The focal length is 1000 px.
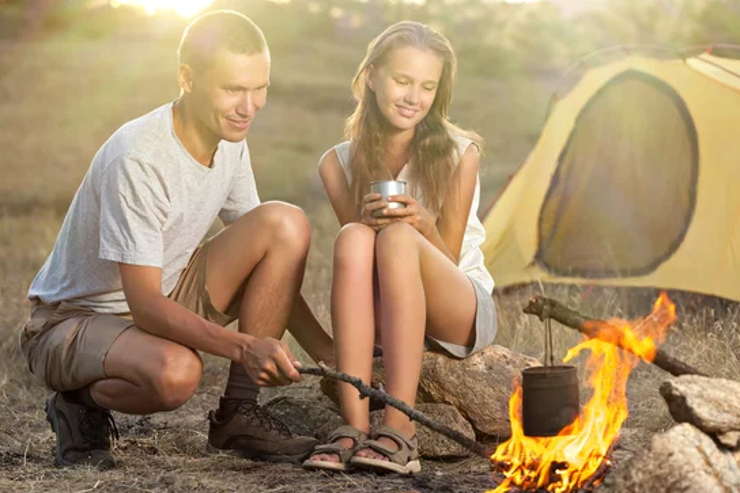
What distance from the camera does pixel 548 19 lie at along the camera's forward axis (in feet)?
129

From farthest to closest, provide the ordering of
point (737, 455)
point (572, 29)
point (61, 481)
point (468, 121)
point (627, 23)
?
point (572, 29)
point (627, 23)
point (468, 121)
point (61, 481)
point (737, 455)

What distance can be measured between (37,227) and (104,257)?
7.03m

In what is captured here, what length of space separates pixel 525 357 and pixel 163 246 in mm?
1505

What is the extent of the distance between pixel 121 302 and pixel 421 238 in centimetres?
114

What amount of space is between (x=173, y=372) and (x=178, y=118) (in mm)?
926

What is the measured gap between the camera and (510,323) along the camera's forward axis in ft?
19.0

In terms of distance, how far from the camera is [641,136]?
22.8 ft

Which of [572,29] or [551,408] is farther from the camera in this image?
[572,29]

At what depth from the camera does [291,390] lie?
5.07 metres

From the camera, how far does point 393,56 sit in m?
3.91

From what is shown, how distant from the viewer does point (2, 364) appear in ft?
17.9

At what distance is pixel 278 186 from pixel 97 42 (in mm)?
13953

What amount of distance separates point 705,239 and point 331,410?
301 centimetres

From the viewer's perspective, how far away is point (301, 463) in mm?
3603

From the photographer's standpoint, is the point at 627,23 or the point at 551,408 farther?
the point at 627,23

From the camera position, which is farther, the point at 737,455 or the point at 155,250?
the point at 155,250

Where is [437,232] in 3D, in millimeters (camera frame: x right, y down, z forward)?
(254, -51, 3764)

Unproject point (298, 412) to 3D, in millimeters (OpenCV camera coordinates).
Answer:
(-307, 713, 4306)

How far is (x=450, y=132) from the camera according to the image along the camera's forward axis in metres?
4.04

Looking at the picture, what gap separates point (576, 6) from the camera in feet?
177

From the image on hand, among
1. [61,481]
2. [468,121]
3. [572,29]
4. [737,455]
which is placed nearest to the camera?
[737,455]

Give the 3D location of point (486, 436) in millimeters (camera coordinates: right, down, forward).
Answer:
(473, 774, 4070)
